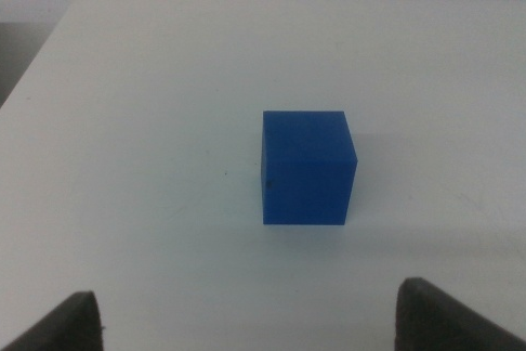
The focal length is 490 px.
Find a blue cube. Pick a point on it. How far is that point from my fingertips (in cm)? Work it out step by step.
Where the fingertips would meet: pixel (257, 315), depth ~ 11.9 cm
Blue cube: pixel (308, 168), depth ~ 25.7 cm
Ahead = object depth - fingertip depth = 25.7 - 11.9 = 13.8 cm
Right of the fingertips ~ 3.1 cm
Down from the fingertips ~ -4.4 cm
Total distance = sqrt(ahead**2 + right**2 + down**2) = sqrt(13.8**2 + 3.1**2 + (-4.4)**2) = 14.8 cm
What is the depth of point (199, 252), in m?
0.275
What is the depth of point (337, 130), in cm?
27.3
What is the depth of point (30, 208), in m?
0.302
